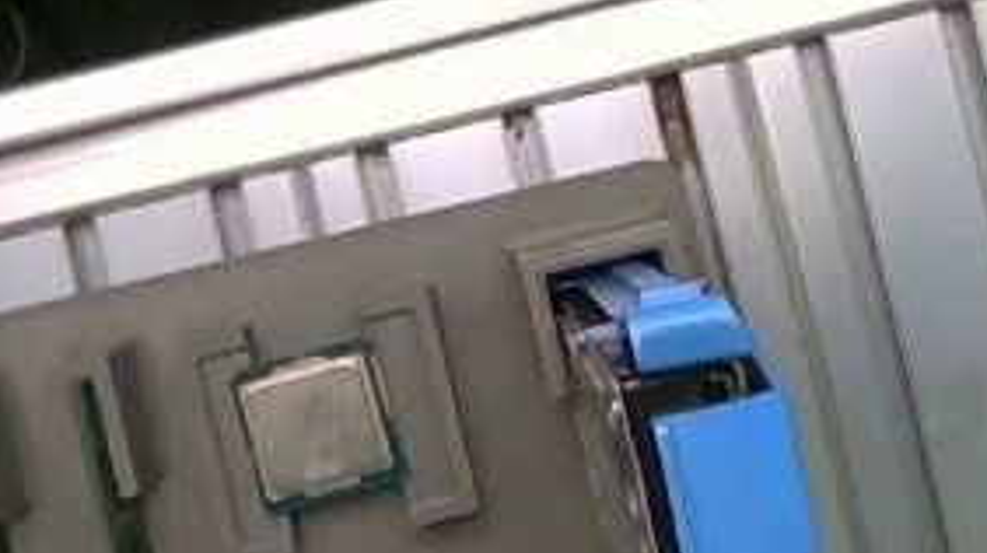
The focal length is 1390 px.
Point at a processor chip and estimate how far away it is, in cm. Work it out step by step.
Location: (313, 411)
Edges: (301, 359), (338, 498)
Apparent size = √((338 - 301)² + (498 - 359)²) = 144 px
Actual size ≈ 3.6 cm
Distance from the camera = focal length × actual size / apparent size = 1390 × 3.6 / 144 = 34.8 cm
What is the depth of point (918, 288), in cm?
36.9
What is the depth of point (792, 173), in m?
0.369
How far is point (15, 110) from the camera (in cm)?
36.5
